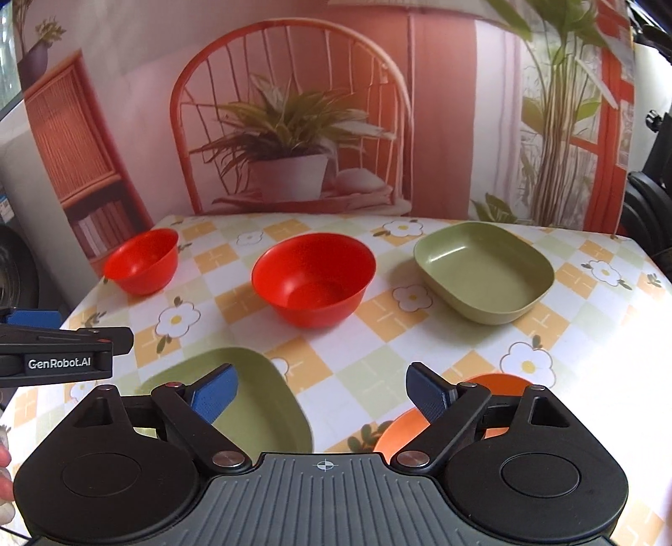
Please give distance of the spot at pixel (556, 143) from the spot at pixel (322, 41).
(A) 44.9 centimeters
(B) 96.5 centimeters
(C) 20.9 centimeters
A
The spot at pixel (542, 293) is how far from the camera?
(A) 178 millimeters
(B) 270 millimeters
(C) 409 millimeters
B
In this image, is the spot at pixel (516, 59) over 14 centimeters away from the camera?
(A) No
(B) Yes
B
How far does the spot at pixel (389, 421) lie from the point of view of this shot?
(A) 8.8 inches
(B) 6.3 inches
A
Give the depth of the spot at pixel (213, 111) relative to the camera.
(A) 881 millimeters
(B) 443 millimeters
B
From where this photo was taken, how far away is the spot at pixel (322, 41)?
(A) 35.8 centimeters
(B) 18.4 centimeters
A
